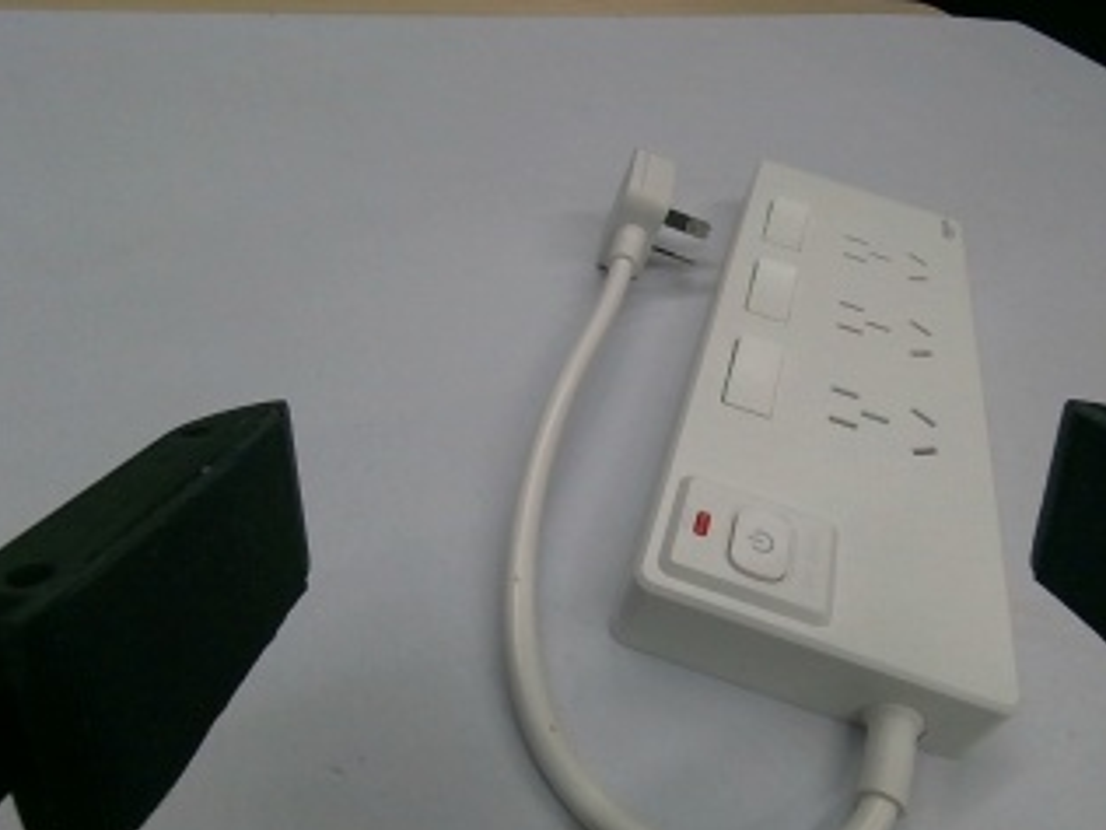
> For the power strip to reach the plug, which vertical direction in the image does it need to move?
Up.
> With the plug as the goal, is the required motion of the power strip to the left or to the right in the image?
Left.
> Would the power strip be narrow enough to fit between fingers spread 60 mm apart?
No.
